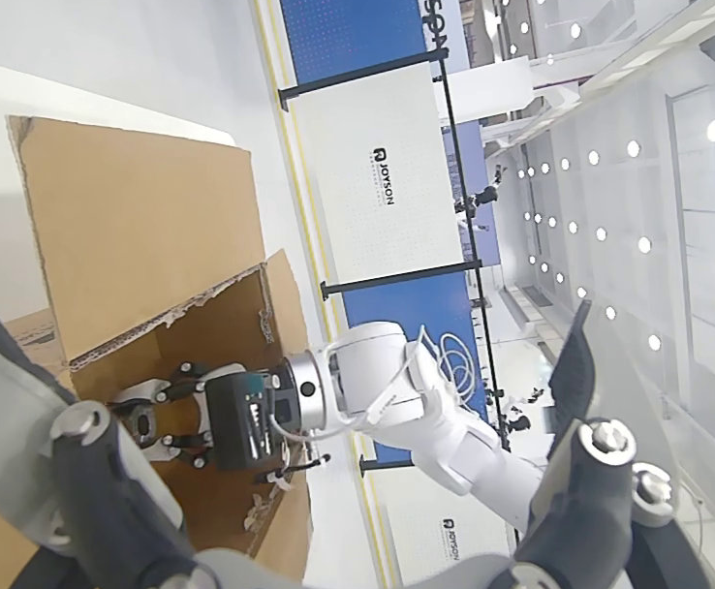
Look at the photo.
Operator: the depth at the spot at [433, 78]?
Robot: 301.8cm
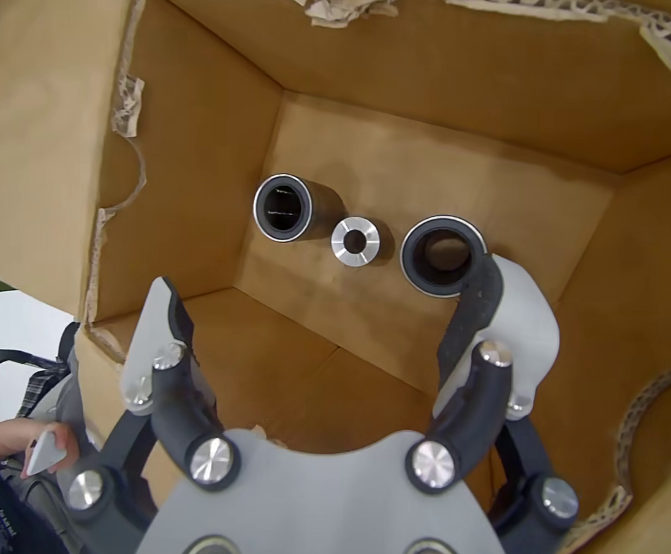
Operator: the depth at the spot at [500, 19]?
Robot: 8.9cm
